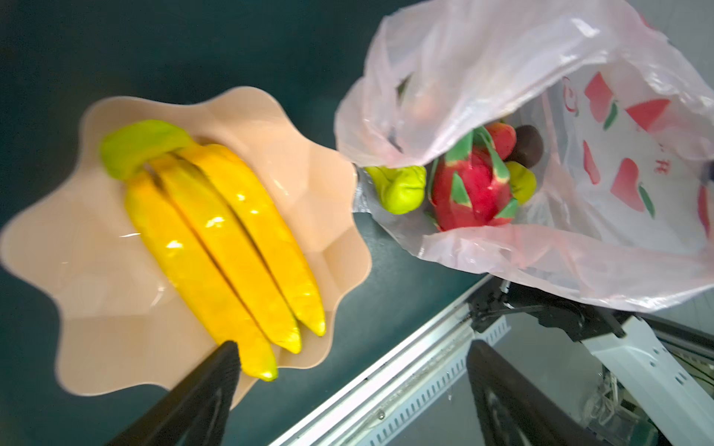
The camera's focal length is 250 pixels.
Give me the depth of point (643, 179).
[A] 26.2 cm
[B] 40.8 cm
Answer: A
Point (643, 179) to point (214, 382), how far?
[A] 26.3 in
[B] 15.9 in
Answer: B
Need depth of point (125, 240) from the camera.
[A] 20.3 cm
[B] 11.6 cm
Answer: A
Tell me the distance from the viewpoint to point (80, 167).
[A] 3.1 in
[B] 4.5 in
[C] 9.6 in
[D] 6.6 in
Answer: D
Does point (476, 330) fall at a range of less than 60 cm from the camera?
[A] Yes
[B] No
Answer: A
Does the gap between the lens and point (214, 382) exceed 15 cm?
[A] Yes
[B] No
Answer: B
